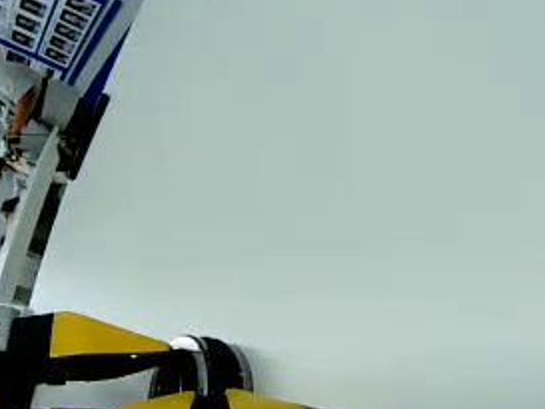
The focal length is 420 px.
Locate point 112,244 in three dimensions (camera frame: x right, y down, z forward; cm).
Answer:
(-12.6, 3.2, 31.7)

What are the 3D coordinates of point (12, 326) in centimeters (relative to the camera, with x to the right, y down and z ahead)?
(-10.8, 5.4, 15.0)

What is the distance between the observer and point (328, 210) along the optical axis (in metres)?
0.141

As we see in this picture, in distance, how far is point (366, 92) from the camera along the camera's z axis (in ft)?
0.483

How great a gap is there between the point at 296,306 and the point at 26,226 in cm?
201.0

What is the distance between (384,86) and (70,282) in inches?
14.64

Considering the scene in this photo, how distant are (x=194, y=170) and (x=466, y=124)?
168 mm

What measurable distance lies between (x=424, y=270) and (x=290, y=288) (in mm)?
51

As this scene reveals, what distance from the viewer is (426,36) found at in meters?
0.131

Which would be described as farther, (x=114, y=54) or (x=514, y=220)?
(x=114, y=54)

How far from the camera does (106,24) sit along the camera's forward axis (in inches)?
107.98

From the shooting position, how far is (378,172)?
0.423 ft

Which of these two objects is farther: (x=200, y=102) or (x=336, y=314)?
(x=200, y=102)

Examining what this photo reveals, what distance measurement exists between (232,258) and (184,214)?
0.065 metres

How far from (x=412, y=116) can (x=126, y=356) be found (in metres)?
0.127

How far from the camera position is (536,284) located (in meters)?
0.078

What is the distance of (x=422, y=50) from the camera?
0.130 meters

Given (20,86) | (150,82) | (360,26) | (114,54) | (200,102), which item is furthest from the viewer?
(114,54)

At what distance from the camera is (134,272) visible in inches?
10.15

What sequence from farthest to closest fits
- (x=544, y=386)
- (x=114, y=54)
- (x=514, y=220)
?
(x=114, y=54) → (x=514, y=220) → (x=544, y=386)

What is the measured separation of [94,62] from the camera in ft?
10.385

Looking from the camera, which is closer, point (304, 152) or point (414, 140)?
point (414, 140)

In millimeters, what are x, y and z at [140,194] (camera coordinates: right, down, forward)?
(-99, -7, 307)
